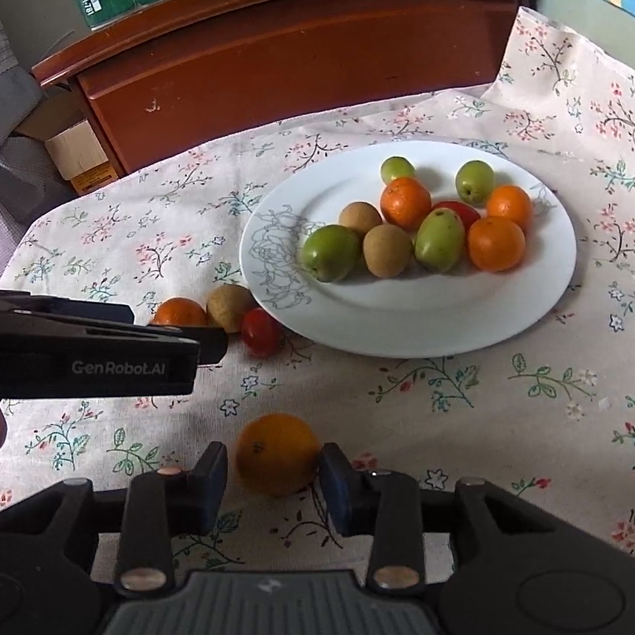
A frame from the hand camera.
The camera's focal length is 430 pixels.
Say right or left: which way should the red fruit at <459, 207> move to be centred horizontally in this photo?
left
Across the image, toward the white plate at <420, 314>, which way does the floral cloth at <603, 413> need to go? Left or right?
left
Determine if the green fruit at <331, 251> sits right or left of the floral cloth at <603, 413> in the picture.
left
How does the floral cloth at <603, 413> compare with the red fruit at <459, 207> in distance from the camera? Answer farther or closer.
closer
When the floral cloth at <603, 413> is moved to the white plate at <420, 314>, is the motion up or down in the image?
up
